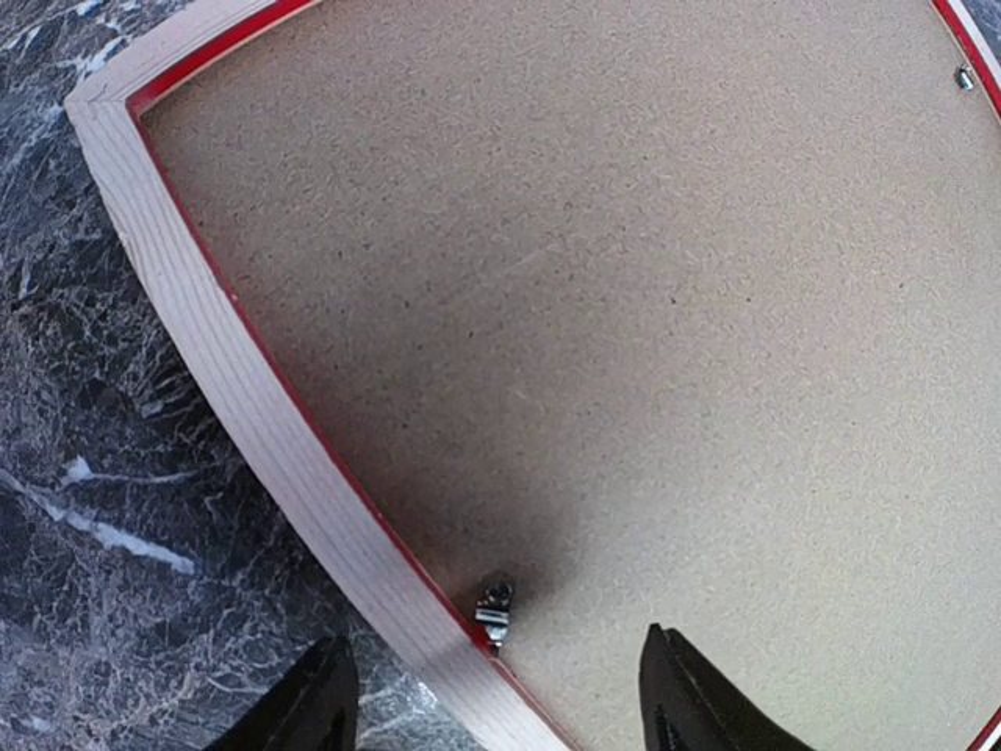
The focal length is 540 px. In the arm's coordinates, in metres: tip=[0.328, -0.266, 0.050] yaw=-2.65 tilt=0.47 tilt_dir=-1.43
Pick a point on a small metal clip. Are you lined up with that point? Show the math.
Small metal clip: at (495, 607)
Where the gripper would land: (478, 606)
Offset right in the picture ≈ 0.004 m
Offset up in the picture ≈ -0.001 m
Picture right, in the arm's axes = (cos(yaw), sin(yaw)) = (cos(-2.65), sin(-2.65)) = (-0.882, -0.472)
Picture up, in the arm's axes = (-sin(yaw), cos(yaw)) = (0.472, -0.882)
Move = offset right × picture right + offset up × picture up = 0.004 × (-0.882, -0.472) + (-0.001) × (0.472, -0.882) = (-0.004, -0.001) m
Target = tip + move = (0.328, -0.266) + (-0.004, -0.001) = (0.324, -0.267) m
Length of the move = √((-0.004)² + (-0.001)²) = 0.004 m
Lined up (within 0.02 m)? 0.004 < 0.02, so yes
